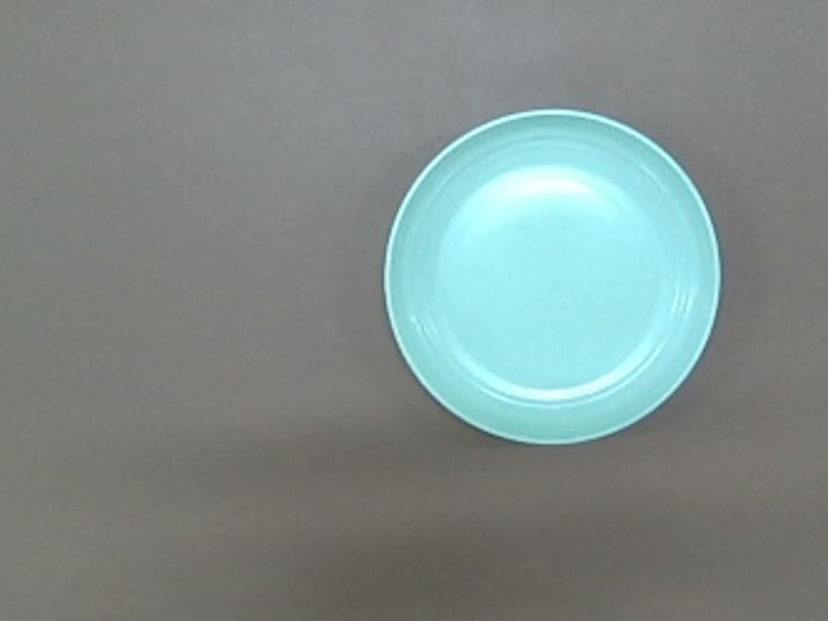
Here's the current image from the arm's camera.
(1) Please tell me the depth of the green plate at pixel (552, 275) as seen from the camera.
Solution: Along the camera's viewing axis, the green plate at pixel (552, 275) is 59.0 centimeters out.
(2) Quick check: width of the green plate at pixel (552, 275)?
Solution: Measured across, the green plate at pixel (552, 275) comes to 19.7 centimeters.
